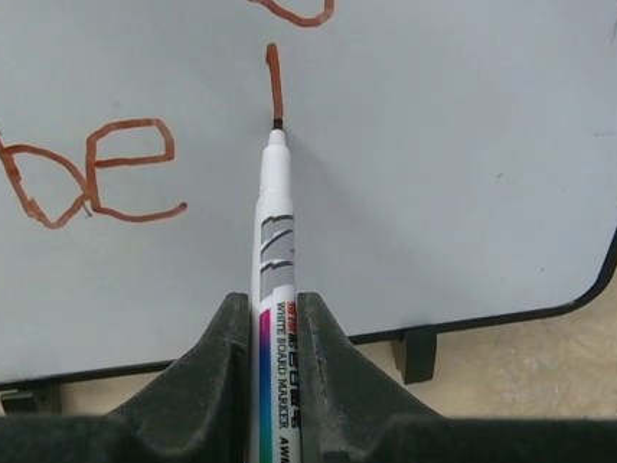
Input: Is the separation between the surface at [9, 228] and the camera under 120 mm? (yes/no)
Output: No
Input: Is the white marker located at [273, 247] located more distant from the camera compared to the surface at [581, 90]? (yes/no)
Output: No
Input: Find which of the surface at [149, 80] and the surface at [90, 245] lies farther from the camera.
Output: The surface at [90, 245]
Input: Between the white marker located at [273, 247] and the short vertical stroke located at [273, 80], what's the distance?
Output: 52 mm
